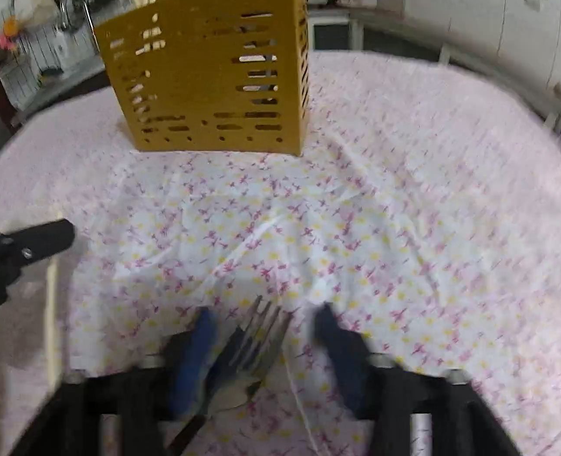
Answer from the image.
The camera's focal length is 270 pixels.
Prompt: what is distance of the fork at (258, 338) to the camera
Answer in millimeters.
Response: 116 millimeters.

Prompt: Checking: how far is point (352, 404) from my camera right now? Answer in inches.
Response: 2.5 inches.

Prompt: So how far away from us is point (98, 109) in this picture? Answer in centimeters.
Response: 31.4 centimeters.

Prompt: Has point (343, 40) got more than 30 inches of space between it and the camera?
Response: Yes.

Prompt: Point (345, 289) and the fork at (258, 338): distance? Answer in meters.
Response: 0.049 meters.

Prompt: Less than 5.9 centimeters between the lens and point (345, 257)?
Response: No.

